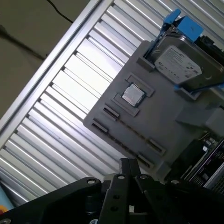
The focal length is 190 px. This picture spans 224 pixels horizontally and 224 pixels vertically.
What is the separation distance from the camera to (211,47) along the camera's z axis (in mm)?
209

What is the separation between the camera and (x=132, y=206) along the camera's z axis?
0.11m

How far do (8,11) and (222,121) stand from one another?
4.165 feet

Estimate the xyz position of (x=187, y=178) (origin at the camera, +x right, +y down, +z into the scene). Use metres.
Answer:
(0.122, 0.106, 0.291)

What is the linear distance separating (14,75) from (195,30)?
45.00 inches

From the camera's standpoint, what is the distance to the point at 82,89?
14.38 inches

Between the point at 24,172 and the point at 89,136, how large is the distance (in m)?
0.15

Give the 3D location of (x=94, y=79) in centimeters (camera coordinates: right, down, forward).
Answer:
(-3.4, -6.4, 36.4)

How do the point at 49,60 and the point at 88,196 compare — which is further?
the point at 49,60

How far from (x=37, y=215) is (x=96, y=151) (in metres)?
0.29

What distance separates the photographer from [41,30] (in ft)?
3.54

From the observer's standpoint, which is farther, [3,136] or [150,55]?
[3,136]

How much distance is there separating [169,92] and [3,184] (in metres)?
0.38

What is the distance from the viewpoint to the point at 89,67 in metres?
0.36

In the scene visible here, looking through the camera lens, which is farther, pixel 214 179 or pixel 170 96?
pixel 170 96

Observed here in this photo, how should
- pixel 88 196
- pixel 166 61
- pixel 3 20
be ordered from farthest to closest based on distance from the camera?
pixel 3 20, pixel 166 61, pixel 88 196

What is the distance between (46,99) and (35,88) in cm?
3.2

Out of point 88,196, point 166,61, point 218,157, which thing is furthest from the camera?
point 218,157

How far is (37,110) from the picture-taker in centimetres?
36.8

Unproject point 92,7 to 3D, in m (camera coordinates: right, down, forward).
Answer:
(-0.037, -0.202, 0.356)

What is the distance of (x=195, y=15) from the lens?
14.10 inches

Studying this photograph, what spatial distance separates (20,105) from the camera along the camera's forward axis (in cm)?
36.7

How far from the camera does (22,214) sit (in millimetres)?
82
